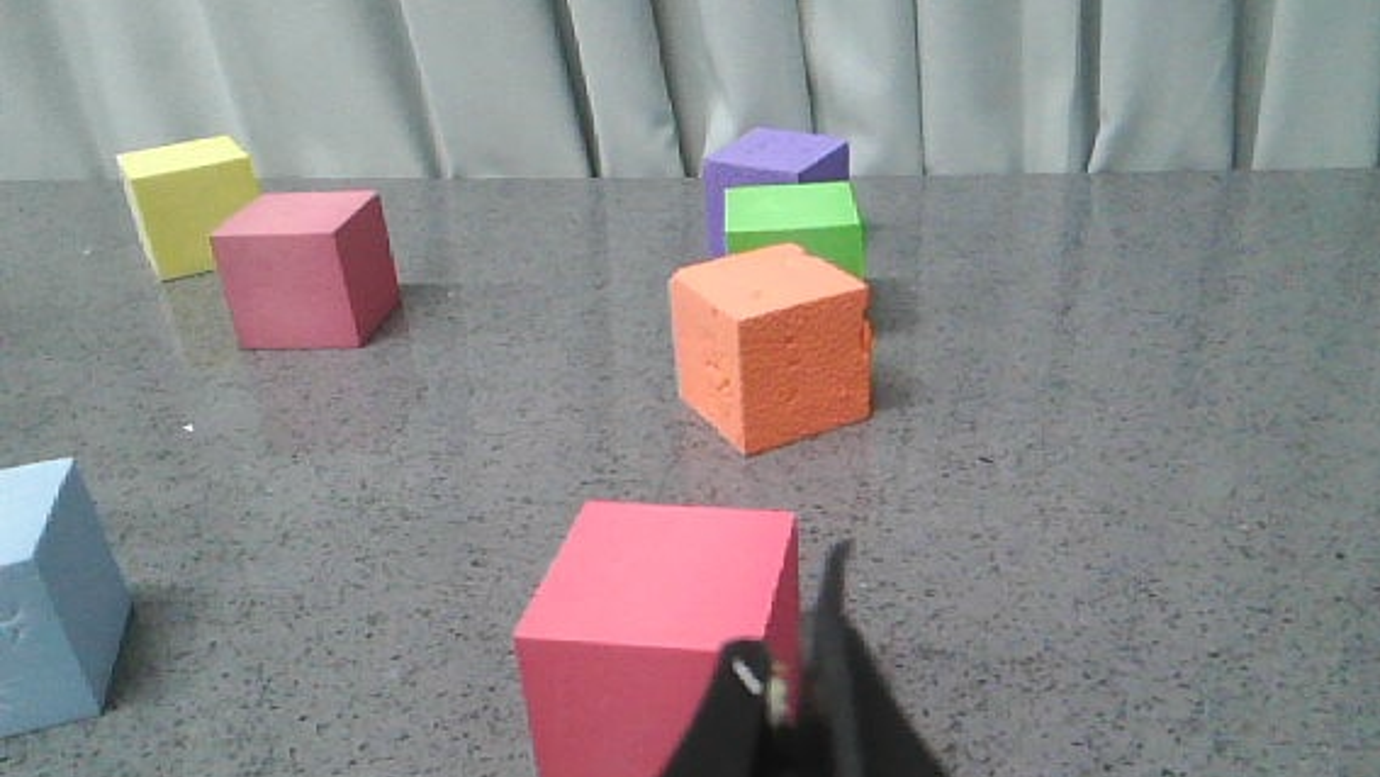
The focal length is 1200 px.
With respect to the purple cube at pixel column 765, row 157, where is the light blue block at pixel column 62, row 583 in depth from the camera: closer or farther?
closer

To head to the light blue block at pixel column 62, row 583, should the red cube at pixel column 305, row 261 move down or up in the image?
down

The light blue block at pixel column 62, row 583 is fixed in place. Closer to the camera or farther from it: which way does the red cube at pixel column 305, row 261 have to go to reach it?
closer

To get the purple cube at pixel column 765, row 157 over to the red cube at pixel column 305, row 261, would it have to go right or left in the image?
left

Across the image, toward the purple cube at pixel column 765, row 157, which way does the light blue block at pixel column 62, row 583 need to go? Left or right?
right

